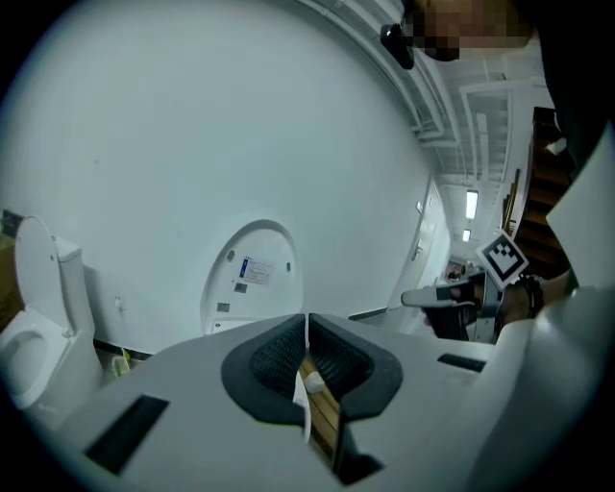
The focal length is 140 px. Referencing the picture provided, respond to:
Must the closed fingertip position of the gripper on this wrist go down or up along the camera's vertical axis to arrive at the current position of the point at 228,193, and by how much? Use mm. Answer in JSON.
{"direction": "up", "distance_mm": 265}

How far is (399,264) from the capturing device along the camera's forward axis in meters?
1.565

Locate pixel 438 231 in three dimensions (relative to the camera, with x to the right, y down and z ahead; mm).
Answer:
(2674, -259, 2343)

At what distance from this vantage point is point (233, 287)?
1.854 ft

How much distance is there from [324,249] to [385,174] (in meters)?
0.828

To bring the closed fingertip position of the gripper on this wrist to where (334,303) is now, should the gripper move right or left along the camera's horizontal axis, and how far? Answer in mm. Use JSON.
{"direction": "right", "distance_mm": 218}

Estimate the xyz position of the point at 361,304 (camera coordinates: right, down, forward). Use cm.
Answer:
(54.9, 60.1, 133.3)

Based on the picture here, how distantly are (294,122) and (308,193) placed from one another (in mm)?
382

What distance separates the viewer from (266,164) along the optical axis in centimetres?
60.4

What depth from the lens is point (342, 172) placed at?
824mm

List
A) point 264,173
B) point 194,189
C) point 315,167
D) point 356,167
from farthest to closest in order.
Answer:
point 356,167
point 315,167
point 264,173
point 194,189

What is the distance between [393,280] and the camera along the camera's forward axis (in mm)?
1591

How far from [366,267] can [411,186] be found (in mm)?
1049

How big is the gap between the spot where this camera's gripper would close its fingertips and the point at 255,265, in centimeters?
55.7

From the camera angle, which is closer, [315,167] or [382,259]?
[315,167]

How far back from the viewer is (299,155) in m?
0.667

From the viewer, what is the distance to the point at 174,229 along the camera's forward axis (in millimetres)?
471

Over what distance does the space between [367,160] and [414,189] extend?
3.013 feet

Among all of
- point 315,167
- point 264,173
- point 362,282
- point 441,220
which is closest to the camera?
point 264,173

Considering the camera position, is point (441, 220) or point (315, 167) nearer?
point (315, 167)

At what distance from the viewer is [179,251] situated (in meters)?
0.498

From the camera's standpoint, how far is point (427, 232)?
190.9cm

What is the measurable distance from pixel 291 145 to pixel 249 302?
0.770 m

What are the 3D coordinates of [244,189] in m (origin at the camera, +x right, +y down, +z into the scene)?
(-0.269, -0.235, 0.582)

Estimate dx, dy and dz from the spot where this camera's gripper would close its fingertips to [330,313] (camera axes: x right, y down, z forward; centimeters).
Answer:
(18.3, 51.8, 99.9)

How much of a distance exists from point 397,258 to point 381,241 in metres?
0.498

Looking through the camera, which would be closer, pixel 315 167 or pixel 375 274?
pixel 315 167
